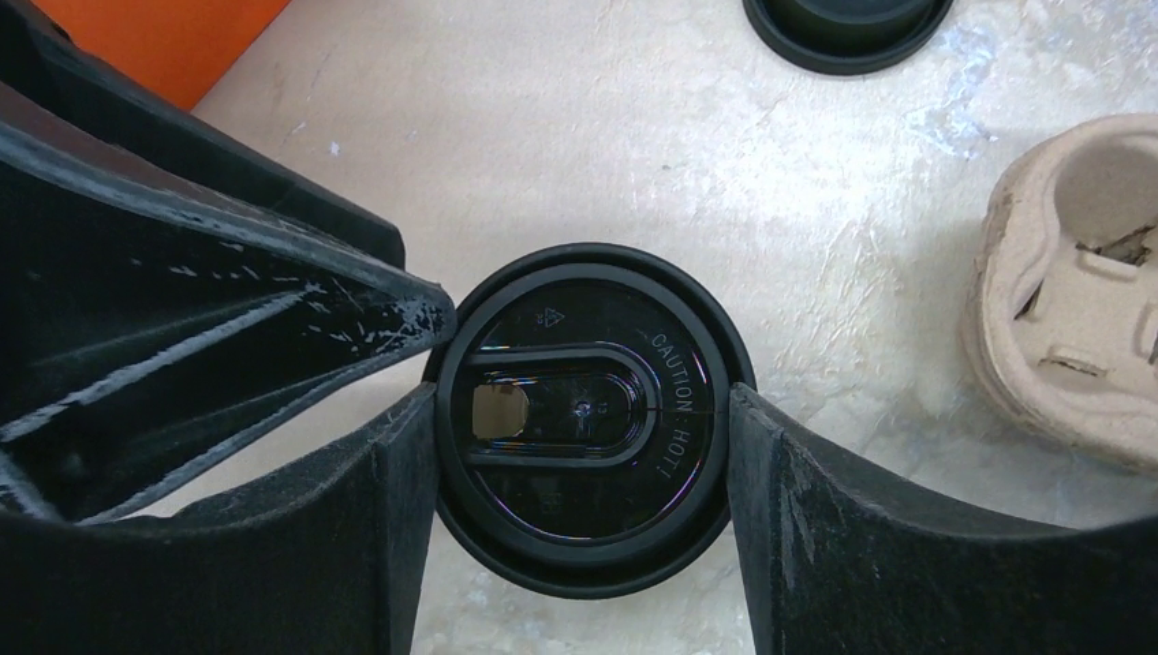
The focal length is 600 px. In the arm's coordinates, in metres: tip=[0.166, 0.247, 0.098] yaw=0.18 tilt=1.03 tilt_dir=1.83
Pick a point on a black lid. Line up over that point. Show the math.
Black lid: at (589, 367)
Going straight down, the gripper lands at: (583, 397)
Offset right in the picture ≈ 0.002 m
Offset up in the picture ≈ 0.007 m
Picture right, in the arm's axes = (cos(yaw), sin(yaw)) = (cos(0.18), sin(0.18)) = (0.984, 0.179)
Picture up, in the arm's axes = (-sin(yaw), cos(yaw)) = (-0.179, 0.984)
Move = offset right * picture right + offset up * picture up = 0.002 * (0.984, 0.179) + 0.007 * (-0.179, 0.984) = (0.001, 0.007) m
New position = tip + move = (0.166, 0.247) + (0.001, 0.007) = (0.167, 0.254) m
Distance to move = sqrt(0.001^2 + 0.007^2) = 0.007 m
Lined up to begin with (within 0.02 m)? 0.007 < 0.02, so yes
